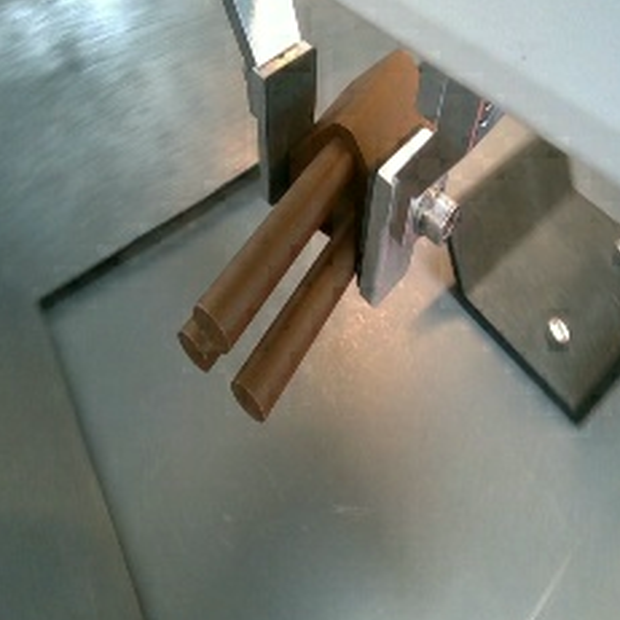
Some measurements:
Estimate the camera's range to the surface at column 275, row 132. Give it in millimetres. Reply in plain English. The z-distance from the camera to the surface at column 275, row 132 is 134 millimetres.
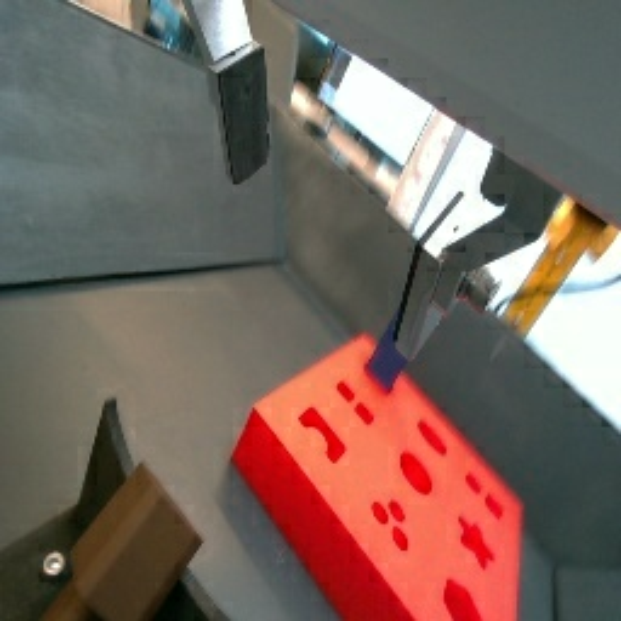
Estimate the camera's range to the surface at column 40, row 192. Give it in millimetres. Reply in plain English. The z-distance from the camera to the surface at column 40, row 192 is 333 millimetres.
